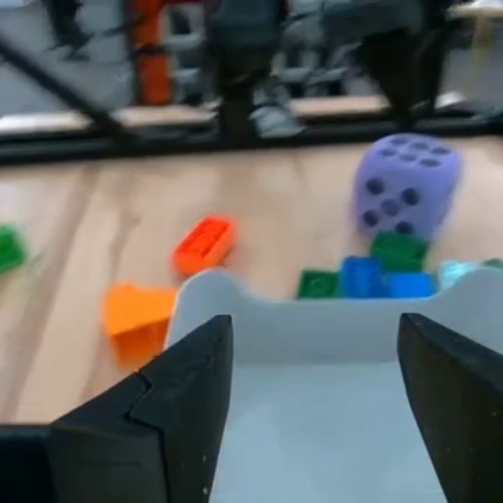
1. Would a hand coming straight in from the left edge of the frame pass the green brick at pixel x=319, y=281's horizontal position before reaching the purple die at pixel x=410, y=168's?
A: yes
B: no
A: yes
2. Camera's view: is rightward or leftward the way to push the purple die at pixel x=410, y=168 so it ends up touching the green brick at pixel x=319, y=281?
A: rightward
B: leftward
B: leftward
